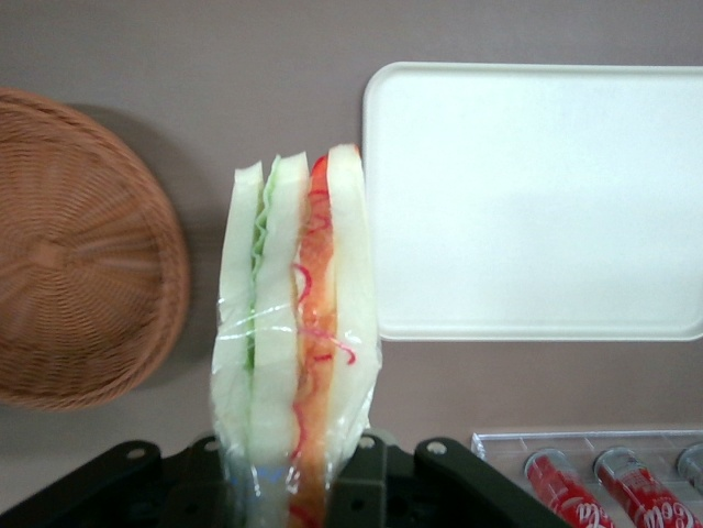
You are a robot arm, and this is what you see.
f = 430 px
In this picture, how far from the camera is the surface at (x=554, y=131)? 15.5 in
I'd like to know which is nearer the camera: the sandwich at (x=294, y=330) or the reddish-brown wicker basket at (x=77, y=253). the sandwich
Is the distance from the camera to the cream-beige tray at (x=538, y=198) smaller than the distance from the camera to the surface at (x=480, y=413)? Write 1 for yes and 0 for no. 1
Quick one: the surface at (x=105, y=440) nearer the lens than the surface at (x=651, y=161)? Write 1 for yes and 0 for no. 0
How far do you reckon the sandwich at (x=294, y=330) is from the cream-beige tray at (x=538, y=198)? 14.2 in
